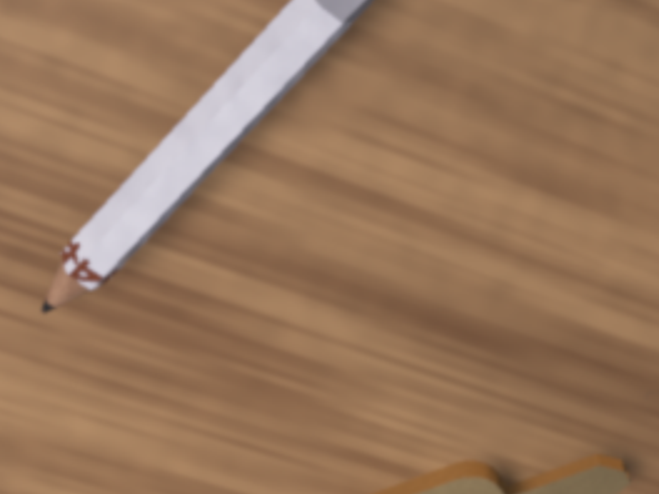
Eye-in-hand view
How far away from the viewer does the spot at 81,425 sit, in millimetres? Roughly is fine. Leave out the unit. 205
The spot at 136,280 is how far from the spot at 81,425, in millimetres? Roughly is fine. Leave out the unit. 29
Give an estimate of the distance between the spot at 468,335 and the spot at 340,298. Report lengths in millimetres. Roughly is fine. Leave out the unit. 20
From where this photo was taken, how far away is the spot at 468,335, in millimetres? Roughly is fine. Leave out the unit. 194
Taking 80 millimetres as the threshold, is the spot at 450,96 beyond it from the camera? Yes
